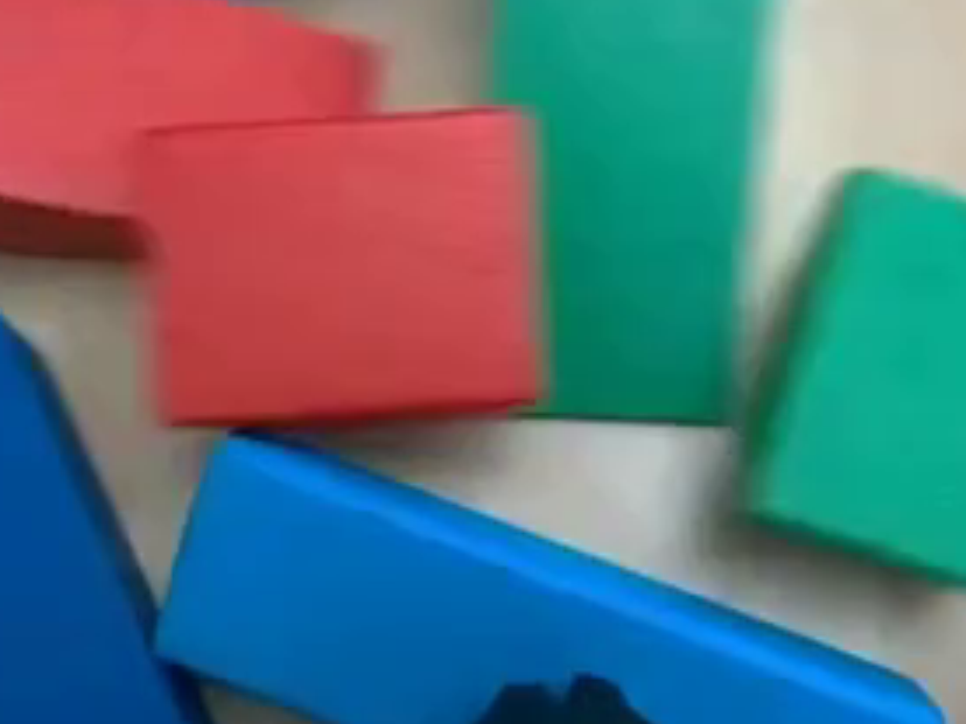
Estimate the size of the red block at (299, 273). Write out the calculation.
True size ≈ 3.8 cm
Edge pixels: (153, 283), (537, 257)
Apparent size = √((537 − 153)² + (283 − 257)²) = 385 px
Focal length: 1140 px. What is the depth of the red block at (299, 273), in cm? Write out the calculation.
Depth = focal length × true size / apparent size = 1140 × 3.8 / 385 = 11.3 cm
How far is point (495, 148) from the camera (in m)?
0.110
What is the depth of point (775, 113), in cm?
13.8
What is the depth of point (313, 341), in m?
0.109
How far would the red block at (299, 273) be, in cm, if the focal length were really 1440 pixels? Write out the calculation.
Depth = focal length × true size / apparent size = 1440 × 3.8 / 385 = 14.2 cm
